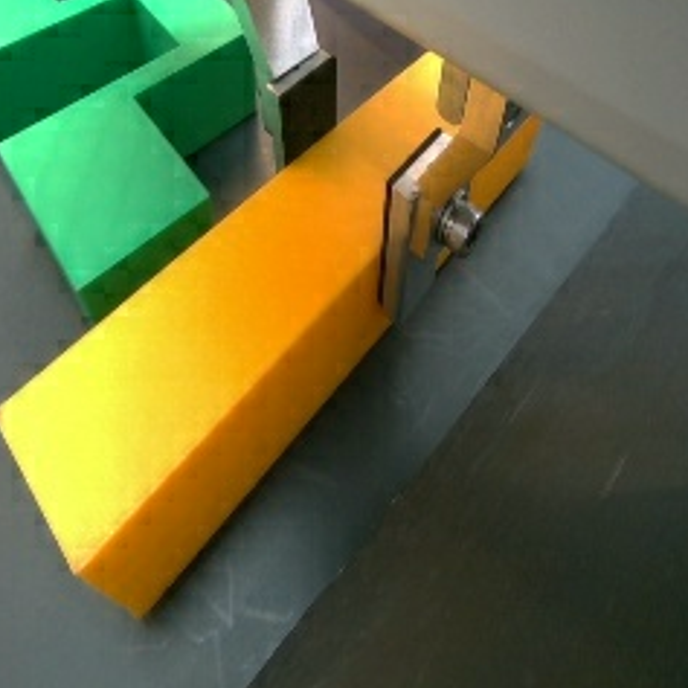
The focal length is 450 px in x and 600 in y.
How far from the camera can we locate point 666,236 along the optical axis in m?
0.150

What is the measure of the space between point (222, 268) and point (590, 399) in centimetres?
9.6

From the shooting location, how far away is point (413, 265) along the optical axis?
0.119m

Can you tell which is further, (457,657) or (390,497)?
(390,497)

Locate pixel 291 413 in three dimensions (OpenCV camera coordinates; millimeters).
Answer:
(-14, 14, 123)

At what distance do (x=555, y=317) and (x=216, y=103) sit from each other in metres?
0.147

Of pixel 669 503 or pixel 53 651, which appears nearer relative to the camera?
pixel 669 503

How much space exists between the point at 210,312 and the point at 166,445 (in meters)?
0.027

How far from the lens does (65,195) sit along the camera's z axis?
13.7 centimetres

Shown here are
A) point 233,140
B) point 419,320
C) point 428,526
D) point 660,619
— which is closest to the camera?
point 660,619

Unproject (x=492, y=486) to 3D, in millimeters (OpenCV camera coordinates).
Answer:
(36, 26, 111)

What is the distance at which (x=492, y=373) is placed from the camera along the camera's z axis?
15.8 cm

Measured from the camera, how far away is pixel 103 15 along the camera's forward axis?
0.611 feet

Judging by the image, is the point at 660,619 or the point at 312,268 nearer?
the point at 660,619

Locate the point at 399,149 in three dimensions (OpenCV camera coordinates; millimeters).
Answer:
(17, -45, 140)

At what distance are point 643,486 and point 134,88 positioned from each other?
178 mm

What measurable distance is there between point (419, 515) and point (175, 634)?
0.068 metres

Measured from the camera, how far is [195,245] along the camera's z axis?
119mm

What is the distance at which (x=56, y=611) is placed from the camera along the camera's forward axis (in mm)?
117

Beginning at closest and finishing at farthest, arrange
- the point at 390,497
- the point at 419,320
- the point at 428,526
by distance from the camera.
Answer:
the point at 428,526, the point at 390,497, the point at 419,320

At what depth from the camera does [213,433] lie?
0.323 ft

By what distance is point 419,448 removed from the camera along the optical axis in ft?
0.474
